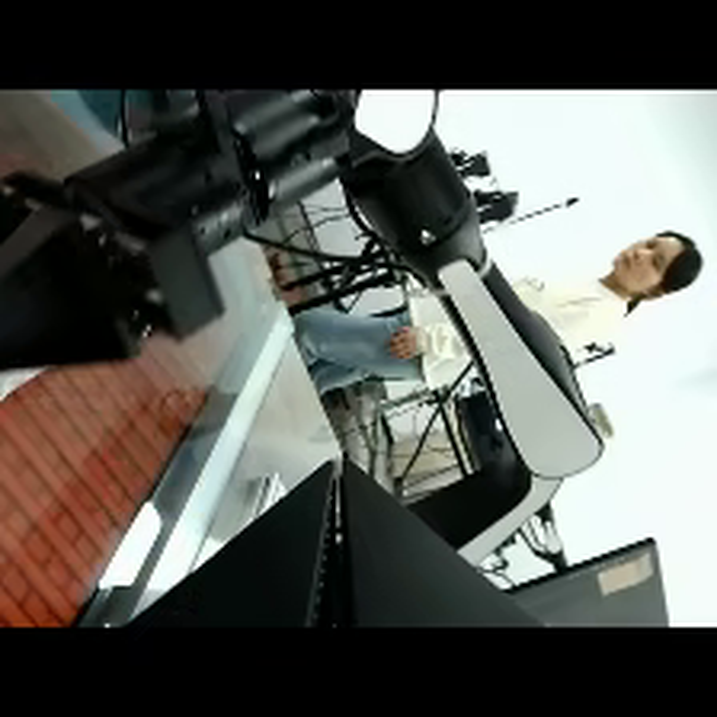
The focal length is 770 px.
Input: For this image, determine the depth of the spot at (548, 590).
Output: 153.2 cm
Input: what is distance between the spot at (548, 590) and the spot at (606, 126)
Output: 368.0 cm
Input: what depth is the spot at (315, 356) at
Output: 239.6 cm
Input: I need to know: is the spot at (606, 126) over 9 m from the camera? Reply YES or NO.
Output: NO
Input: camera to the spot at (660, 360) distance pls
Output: 508.2 cm
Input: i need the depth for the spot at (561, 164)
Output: 456.9 cm
